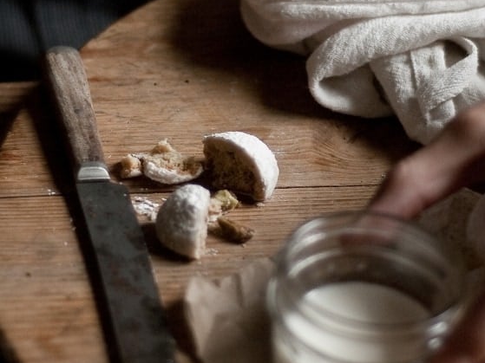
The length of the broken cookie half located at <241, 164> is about 4.2 cm.
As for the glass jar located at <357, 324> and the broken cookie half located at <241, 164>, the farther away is the broken cookie half.
